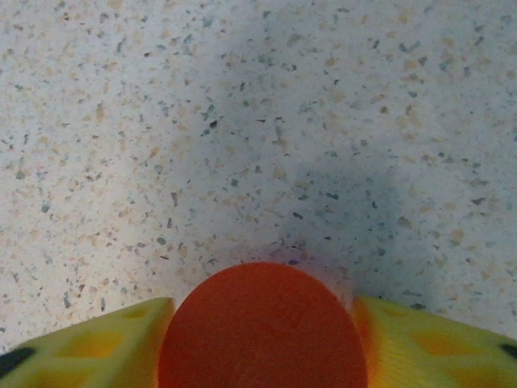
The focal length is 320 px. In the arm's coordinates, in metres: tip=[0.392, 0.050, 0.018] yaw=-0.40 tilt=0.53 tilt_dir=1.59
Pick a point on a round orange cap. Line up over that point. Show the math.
Round orange cap: pixel (262, 340)
Where the gripper would land: (264, 314)
Error right in the image ≈ 0.004 m
Error up in the image ≈ -0.001 m
Image right, in the arm's axes = (cos(yaw), sin(yaw)) = (cos(-0.40), sin(-0.40)) = (0.921, -0.389)
Image up, in the arm's axes = (-sin(yaw), cos(yaw)) = (0.389, 0.921)
Move = error right × image right + error up × image up = 0.004 × (0.921, -0.389) + (-0.001) × (0.389, 0.921) = (0.003, -0.002) m
New position = tip + move = (0.392, 0.050) + (0.003, -0.002) = (0.395, 0.048) m
Length of the move = √(0.003² + (-0.002)²) = 0.004 m
Lined up already (within 0.02 m)? 0.004 < 0.02, so yes
